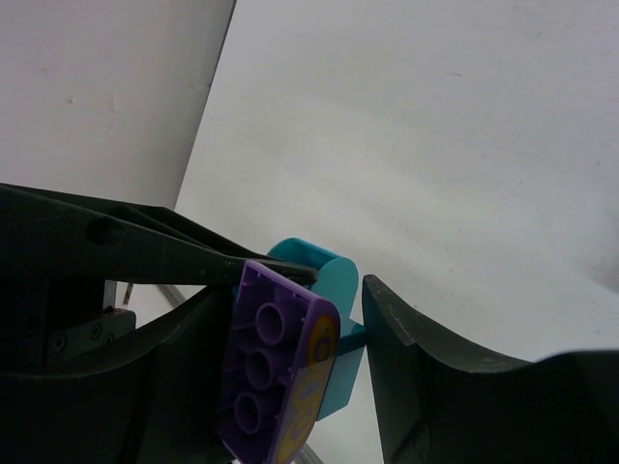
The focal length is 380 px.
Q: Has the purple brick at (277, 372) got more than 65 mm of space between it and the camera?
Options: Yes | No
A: Yes
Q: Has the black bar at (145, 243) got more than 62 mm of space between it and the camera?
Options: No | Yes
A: Yes
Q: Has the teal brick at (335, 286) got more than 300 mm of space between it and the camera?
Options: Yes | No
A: No
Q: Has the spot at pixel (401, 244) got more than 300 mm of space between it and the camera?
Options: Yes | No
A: Yes
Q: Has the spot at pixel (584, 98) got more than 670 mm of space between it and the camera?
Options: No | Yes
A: No
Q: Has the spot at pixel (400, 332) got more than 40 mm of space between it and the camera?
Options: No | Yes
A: Yes
